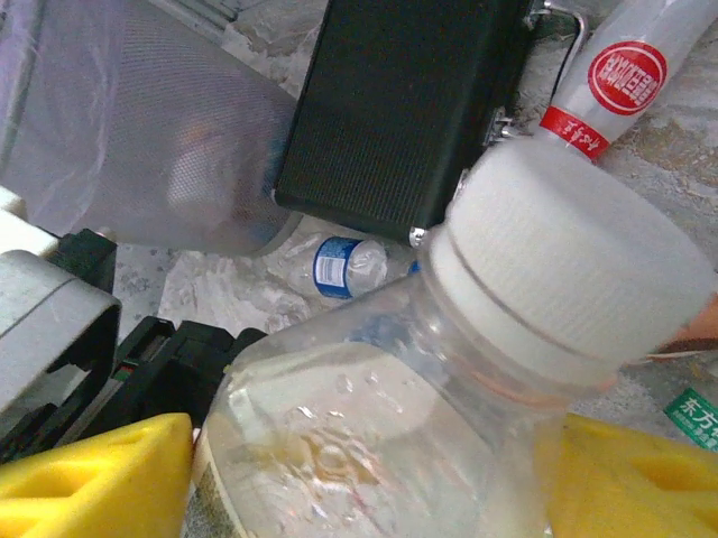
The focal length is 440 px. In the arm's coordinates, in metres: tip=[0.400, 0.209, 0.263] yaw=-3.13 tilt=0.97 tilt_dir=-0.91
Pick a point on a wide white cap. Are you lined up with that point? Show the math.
Wide white cap: at (559, 263)
Where the gripper would land if lowered vertically: (624, 402)
Gap right in the image ≈ 0.048 m, ignoring height (the point only appears left of the landing spot because of the viewpoint)
Gap up in the image ≈ 0.024 m
Image right, in the arm's axes = (cos(yaw), sin(yaw)) = (cos(-3.13), sin(-3.13)) = (-1.000, -0.012)
Image up, in the arm's axes = (-sin(yaw), cos(yaw)) = (0.012, -1.000)
Move = gap right × image right + gap up × image up = 0.048 × (-1.000, -0.012) + 0.024 × (0.012, -1.000) = (-0.048, -0.025) m
Target = tip + move = (0.400, 0.209) + (-0.048, -0.025) = (0.352, 0.184) m
Distance to move = √((-0.048)² + (-0.025)²) = 0.054 m
Lined up (within 0.02 m)? 0.054 ≥ 0.02, so no
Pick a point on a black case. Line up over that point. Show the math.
Black case: at (410, 79)
Where the gripper would land if lowered vertically: (624, 402)
Gap right in the image ≈ -0.094 m
Gap up in the image ≈ 0.245 m
Image right, in the arm's axes = (cos(yaw), sin(yaw)) = (cos(-3.13), sin(-3.13)) = (-1.000, -0.012)
Image up, in the arm's axes = (-sin(yaw), cos(yaw)) = (0.012, -1.000)
Move = gap right × image right + gap up × image up = -0.094 × (-1.000, -0.012) + 0.245 × (0.012, -1.000) = (0.097, -0.244) m
Target = tip + move = (0.400, 0.209) + (0.097, -0.244) = (0.497, -0.035) m
Distance to move = √(0.097² + (-0.244)²) = 0.263 m
Already lined up (within 0.02 m)? 0.263 ≥ 0.02, so no
